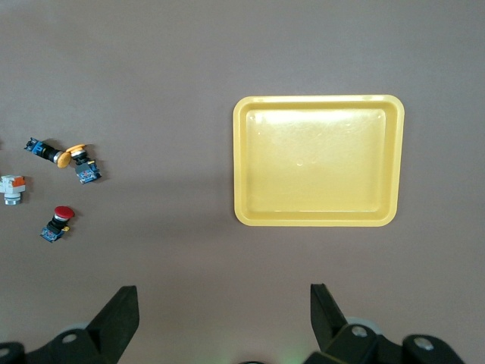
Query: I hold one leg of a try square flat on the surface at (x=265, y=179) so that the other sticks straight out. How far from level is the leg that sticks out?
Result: 90°
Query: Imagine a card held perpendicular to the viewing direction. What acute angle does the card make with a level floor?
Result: 10°
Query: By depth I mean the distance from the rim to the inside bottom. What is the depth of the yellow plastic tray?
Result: 0.9 in
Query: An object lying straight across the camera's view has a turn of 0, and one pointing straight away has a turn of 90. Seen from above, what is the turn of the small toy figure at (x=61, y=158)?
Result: 29°
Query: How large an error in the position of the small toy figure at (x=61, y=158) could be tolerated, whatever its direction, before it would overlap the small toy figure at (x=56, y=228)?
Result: 3.5 in
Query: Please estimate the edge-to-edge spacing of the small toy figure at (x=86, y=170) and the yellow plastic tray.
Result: 11.3 in
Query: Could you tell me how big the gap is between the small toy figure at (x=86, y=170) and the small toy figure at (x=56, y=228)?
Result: 3.0 in
